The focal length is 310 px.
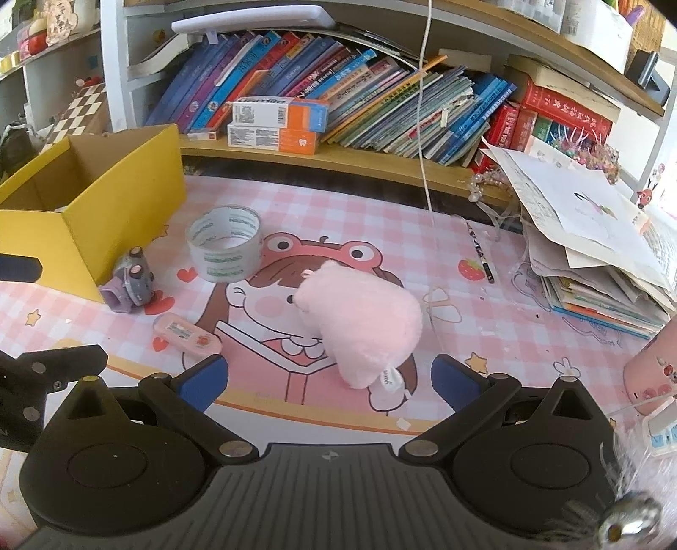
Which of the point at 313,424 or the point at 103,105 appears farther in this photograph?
the point at 103,105

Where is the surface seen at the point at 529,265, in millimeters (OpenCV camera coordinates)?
(289, -23, 389)

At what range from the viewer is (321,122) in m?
0.421

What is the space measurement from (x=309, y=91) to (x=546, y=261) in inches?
16.44

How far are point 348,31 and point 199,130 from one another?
306 mm

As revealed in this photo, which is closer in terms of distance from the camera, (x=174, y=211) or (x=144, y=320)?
(x=144, y=320)

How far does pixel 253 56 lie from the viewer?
0.401 meters

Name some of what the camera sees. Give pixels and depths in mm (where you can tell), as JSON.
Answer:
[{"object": "pink oblong case", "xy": [186, 334], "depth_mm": 244}, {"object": "pencil", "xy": [480, 252], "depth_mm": 388}, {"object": "yellow cardboard box", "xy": [106, 203], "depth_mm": 246}, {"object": "clear tape roll", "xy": [224, 243]}, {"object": "pink plush pig", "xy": [360, 326], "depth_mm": 215}, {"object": "white cable", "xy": [419, 107]}]

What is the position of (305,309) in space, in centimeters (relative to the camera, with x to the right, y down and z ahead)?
(-1.8, 2.2, 25.1)

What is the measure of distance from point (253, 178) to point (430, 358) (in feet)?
1.363

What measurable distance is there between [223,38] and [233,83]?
3.42 inches

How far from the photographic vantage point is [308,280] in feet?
0.849

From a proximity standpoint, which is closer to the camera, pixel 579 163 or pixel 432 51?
pixel 579 163

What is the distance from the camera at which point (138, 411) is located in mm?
72

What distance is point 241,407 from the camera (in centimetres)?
22.5

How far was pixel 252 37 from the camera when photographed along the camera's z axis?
1.235 feet

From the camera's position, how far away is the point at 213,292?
304 mm

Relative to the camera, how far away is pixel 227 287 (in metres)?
0.309
